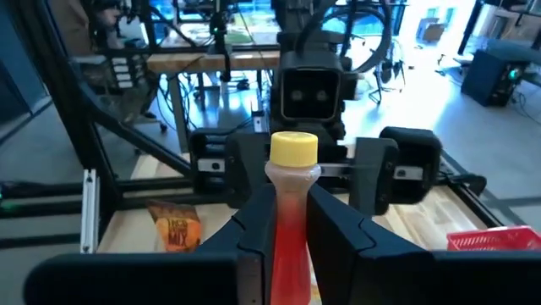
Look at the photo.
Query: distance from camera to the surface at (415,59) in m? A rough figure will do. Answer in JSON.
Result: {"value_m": 4.1}
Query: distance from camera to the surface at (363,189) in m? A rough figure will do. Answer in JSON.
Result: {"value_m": 0.2}
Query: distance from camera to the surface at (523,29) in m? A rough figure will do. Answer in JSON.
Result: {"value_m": 2.9}
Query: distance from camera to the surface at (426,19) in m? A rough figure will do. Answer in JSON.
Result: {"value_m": 4.1}
